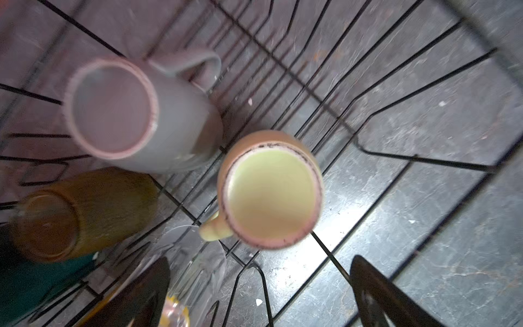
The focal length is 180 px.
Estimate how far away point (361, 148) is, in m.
0.227
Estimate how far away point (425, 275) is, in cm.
23.5
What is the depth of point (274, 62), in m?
0.224
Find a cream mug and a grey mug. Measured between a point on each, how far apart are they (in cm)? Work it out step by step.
Cream mug: pixel (271, 193), depth ≈ 10.2 cm
Grey mug: pixel (136, 113), depth ≈ 10.3 cm
Gap across the image ≈ 8.7 cm
Depth gap = 10.3 - 10.2 = 0.1 cm
Total distance = √(gap across the image² + depth gap²) = √(8.7² + 0.1²) = 8.7 cm
